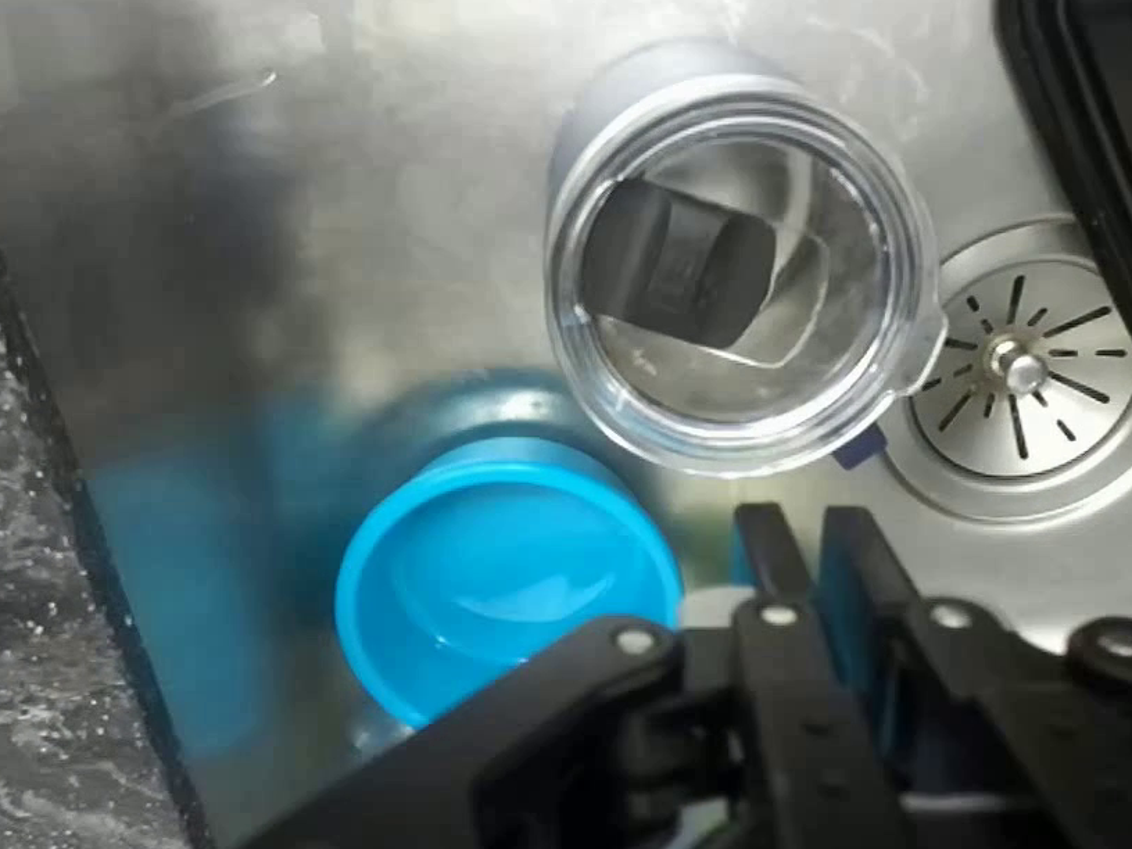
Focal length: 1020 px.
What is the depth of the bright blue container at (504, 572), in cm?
36.0
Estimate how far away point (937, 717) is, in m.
0.115
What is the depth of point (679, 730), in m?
0.121
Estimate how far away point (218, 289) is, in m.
0.330
